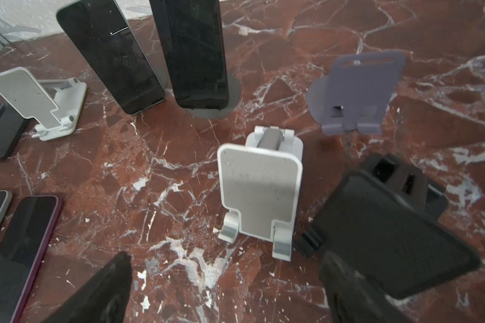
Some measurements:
Looking at the gripper, is the black slab at (387, 238) off to its left or its right? Return JSON. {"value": "right"}
How far is it from the fingertips to the empty white stand at (259, 188) (m)? Return JSON. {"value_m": 0.089}
In gripper-forward terms, how far away is the black slab at (387, 238) from the tips (m)? Return JSON. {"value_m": 0.030}
